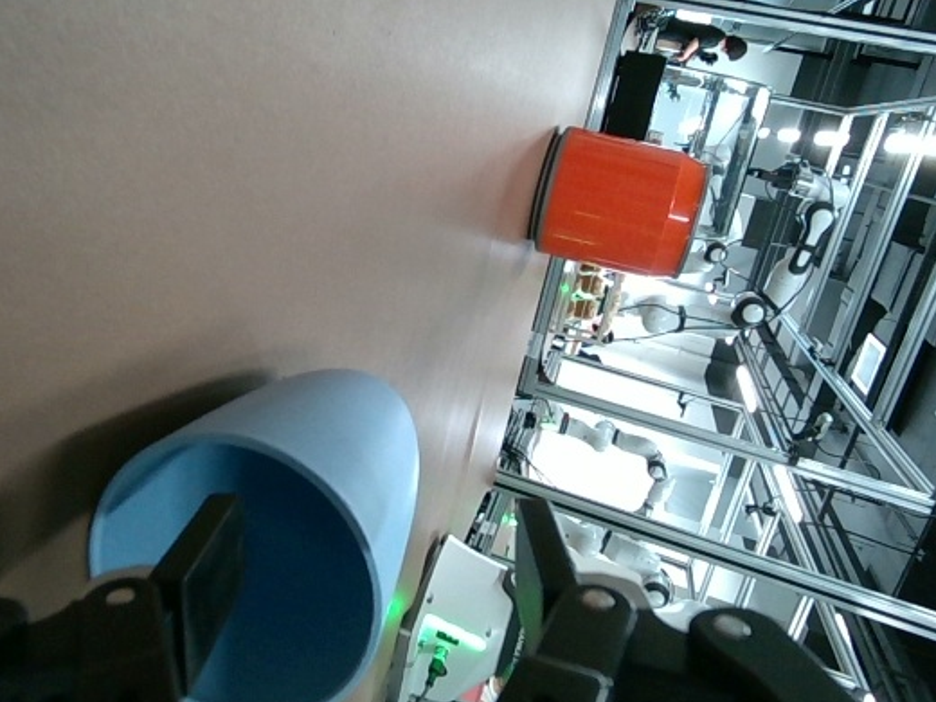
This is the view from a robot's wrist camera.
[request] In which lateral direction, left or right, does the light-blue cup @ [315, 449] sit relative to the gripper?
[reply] left
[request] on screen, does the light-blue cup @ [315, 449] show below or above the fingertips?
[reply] above
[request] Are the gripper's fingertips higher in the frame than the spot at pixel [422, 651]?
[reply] yes
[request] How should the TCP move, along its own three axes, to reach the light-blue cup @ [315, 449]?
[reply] left by 1.6 cm, up by 2.3 cm, forward by 0.7 cm
